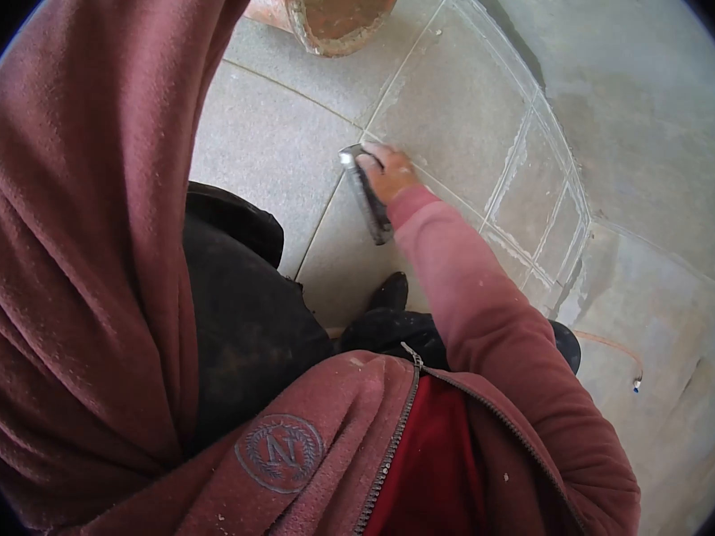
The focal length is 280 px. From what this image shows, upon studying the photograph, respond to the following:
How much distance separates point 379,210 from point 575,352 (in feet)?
1.198

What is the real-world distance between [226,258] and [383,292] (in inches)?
18.13

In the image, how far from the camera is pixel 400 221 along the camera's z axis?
35.6 cm

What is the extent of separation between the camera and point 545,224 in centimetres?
81.3

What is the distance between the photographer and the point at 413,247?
1.086ft

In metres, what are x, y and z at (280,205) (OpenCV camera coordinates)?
(-0.119, -0.097, 0.405)

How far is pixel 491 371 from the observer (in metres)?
0.220

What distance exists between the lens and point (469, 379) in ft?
0.602

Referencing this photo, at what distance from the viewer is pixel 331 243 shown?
0.470 metres

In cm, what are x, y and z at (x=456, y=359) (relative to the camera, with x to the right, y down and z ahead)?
(10.6, 9.8, 27.0)

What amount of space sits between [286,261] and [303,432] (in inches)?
14.68

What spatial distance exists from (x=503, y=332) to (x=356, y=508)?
0.694ft

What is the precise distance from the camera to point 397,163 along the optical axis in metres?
0.348

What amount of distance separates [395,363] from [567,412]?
0.145 metres

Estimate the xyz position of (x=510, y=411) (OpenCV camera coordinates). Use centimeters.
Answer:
(9.7, 9.1, 13.7)

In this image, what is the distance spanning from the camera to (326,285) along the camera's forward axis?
505 millimetres

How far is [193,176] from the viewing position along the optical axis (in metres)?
0.326

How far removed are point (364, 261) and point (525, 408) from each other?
15.43 inches
